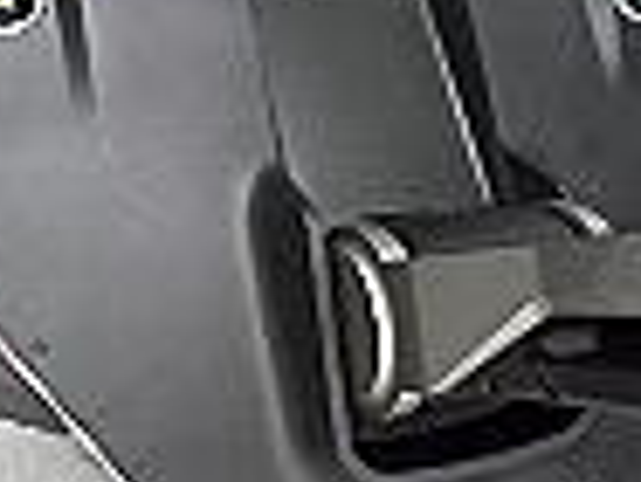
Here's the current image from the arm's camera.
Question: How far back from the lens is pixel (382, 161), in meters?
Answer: about 0.524m

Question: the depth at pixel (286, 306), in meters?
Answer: about 0.409m

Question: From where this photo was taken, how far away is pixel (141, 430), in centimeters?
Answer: about 37.2cm

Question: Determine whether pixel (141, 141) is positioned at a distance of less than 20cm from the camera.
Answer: no

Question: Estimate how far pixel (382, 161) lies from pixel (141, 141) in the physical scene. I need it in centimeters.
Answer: about 20.2cm

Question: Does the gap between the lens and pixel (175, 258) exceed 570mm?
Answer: no

